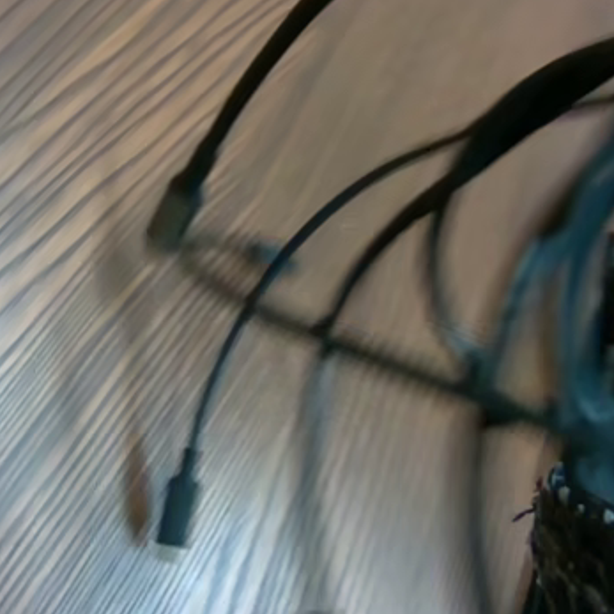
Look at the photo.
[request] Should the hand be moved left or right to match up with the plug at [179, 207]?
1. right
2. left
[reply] 2
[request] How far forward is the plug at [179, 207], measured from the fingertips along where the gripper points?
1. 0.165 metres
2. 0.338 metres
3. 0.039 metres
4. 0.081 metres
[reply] 1
